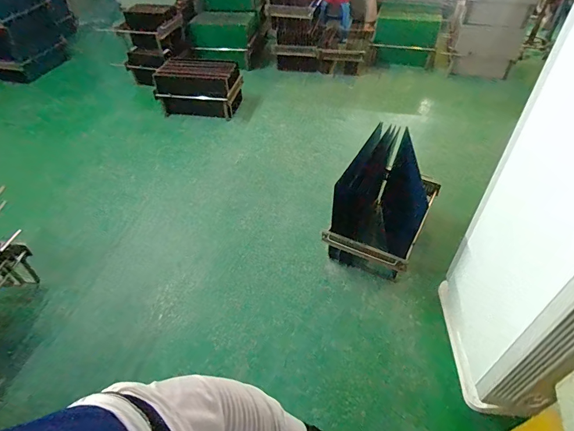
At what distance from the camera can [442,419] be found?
1.401m

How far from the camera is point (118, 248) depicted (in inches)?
81.06

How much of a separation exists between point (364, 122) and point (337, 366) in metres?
1.658

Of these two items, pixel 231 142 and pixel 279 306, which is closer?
pixel 279 306

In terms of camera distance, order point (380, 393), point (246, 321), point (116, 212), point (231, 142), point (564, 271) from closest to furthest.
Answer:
point (564, 271), point (380, 393), point (246, 321), point (116, 212), point (231, 142)

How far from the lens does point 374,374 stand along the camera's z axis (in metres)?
1.550

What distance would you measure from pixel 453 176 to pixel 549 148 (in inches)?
48.04

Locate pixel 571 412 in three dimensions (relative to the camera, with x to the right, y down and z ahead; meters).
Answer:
(0.491, 0.340, 0.629)

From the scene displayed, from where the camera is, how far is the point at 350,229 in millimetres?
1864

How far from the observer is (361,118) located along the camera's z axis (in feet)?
8.521

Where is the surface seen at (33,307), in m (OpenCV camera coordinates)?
(-1.237, 0.449, 1.776)

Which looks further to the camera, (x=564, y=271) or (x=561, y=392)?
(x=564, y=271)

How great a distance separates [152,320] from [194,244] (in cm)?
48.5

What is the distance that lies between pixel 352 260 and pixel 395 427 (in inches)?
29.18

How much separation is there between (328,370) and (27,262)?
5.112 feet

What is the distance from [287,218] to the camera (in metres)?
2.193

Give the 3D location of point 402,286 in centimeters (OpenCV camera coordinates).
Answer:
(56.8, 34.6, 179.1)

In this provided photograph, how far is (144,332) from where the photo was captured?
171.6cm

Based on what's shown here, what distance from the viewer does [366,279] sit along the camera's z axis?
1797 millimetres

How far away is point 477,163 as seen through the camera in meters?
2.504

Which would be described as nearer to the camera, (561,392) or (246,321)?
(561,392)

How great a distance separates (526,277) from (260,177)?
63.87 inches

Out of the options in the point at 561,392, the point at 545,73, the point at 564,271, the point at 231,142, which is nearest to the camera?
the point at 561,392
